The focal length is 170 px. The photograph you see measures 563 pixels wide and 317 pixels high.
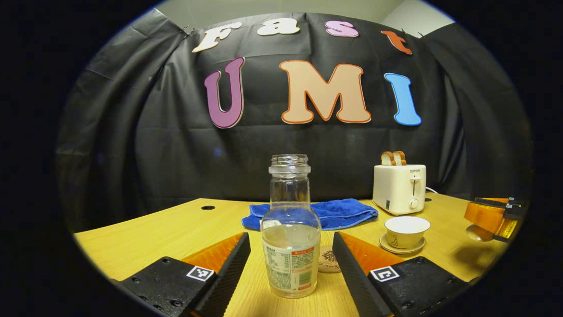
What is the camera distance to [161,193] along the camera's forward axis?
65.8cm

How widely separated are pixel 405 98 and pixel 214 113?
874mm

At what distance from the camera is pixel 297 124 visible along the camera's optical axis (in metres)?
0.61

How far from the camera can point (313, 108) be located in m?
0.59

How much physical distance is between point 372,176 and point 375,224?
11.71 inches

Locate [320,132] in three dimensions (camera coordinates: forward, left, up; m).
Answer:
(0.601, -0.151, 0.112)

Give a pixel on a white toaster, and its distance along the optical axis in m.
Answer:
(399,188), 0.359 m

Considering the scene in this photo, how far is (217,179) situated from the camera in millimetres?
656

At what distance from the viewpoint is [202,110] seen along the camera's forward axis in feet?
2.16

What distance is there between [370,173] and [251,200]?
507 millimetres

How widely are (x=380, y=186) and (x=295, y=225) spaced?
0.48 metres

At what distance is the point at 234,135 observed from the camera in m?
0.64

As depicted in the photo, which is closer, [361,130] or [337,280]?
[337,280]

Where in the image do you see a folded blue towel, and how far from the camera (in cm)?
(333, 212), 38.1 cm

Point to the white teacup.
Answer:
(406,230)

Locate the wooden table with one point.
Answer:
(141, 237)

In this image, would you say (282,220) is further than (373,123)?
No

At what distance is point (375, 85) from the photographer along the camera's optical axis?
21.66 inches

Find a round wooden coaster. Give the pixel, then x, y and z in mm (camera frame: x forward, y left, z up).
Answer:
(329, 260), at (205, -75, -188)

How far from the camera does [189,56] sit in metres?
0.68

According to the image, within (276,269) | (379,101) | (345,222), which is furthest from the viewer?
(379,101)

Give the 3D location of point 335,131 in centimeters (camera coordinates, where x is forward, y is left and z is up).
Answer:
(59.4, -20.6, 12.1)
